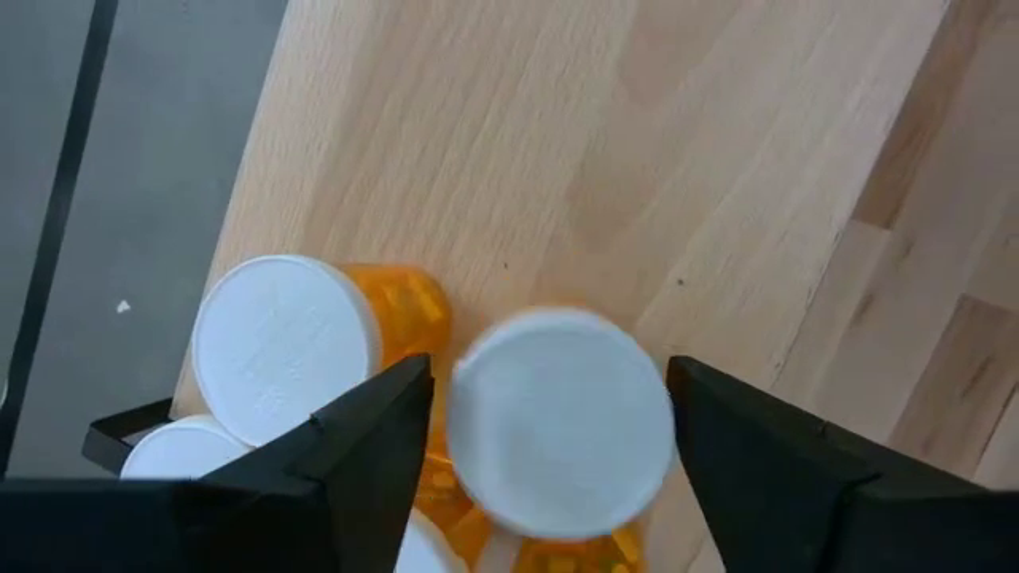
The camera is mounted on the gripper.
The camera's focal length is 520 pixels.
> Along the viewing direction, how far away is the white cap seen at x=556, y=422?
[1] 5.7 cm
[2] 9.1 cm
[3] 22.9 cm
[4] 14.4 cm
[2] 9.1 cm
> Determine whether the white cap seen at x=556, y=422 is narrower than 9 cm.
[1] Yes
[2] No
[1] Yes
